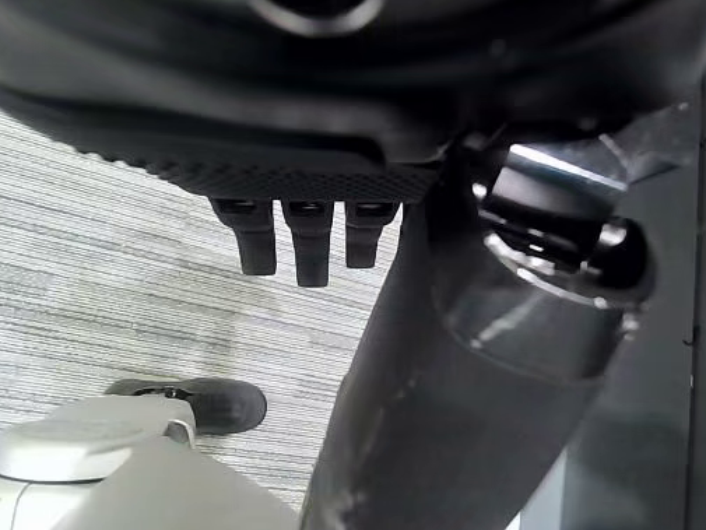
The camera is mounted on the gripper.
The depth of the spot at (625, 246) is 7.2 centimetres.
Of the spot at (318, 498) and the spot at (481, 469), the one nearer the lens is the spot at (481, 469).
The distance from the camera to the spot at (270, 355) exceeds that to the spot at (519, 266) by 55.8 centimetres.
In the depth comparison of the spot at (456, 417) and the spot at (20, 258), the closer one is the spot at (456, 417).
The segment joining the spot at (481, 469) and the spot at (625, 246) has a length of 5.2 centimetres.
Going straight from the spot at (456, 417) to the spot at (20, 258) covers 63.4 centimetres.
